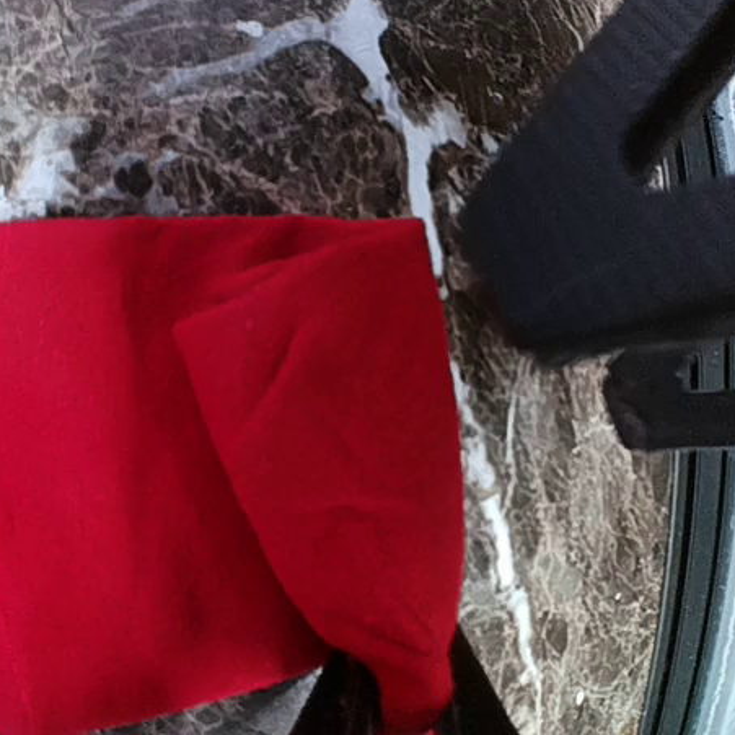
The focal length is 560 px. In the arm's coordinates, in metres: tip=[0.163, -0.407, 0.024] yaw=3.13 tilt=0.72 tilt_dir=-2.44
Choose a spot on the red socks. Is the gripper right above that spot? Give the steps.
Red socks: pixel (127, 491)
Going straight down, the gripper lands at: (367, 615)
Gap right in the picture: about -0.043 m
Gap up in the picture: about 0.032 m
Picture right, in the arm's axes = (cos(yaw), sin(yaw)) = (cos(3.13), sin(3.13)) = (-1.000, 0.012)
Picture up, in the arm's axes = (-sin(yaw), cos(yaw)) = (-0.012, -1.000)
Move = gap right * picture right + gap up * picture up = -0.043 * (-1.000, 0.012) + 0.032 * (-0.012, -1.000) = (0.043, -0.033) m
Target = tip + move = (0.163, -0.407) + (0.043, -0.033) = (0.206, -0.440) m
Distance to move = sqrt(0.043^2 + (-0.033)^2) = 0.054 m
Lined up (within 0.02 m)? 0.054 >= 0.02, so no
